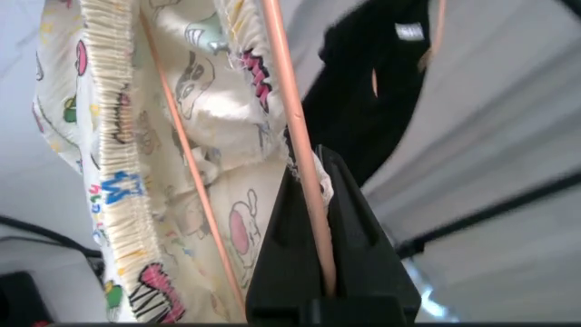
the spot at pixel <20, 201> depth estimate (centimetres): 91.1
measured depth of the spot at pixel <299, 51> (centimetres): 154.9
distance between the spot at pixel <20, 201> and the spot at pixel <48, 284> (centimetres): 42.6
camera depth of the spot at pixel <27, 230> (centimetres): 88.4
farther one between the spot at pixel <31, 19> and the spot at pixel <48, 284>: spot at pixel <31, 19>
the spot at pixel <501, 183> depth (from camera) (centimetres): 109.0
